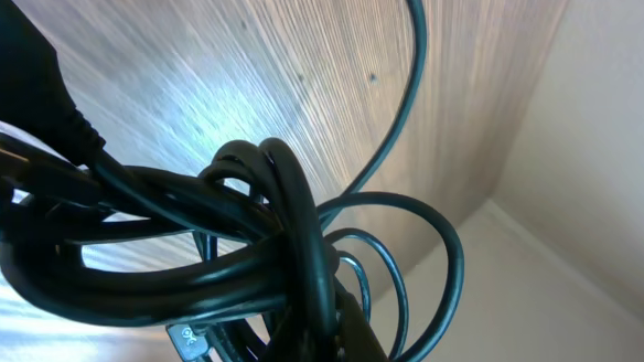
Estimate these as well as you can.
I'd like the distance from the camera to the spot at pixel (268,129). Round it. 27 centimetres
What distance separates the spot at pixel (40,273) from the camera? Round it. 9 centimetres
Kindly provide the distance between the spot at pixel (411,289) and the spot at pixel (403,46). Round it. 79 centimetres
Along the viewing direction, how far away is the spot at pixel (403,46)? Round it. 31 centimetres
Estimate the distance between the camera and the spot at pixel (411,289). Round it. 96 centimetres
Please report the distance between the lens and the spot at pixel (235,106). Round it. 24 centimetres
Depth of the spot at pixel (290,316) from the viewer? Round it. 8 centimetres
I need to know: is the spot at pixel (179,10) over 10 centimetres from the camera? Answer yes or no. yes
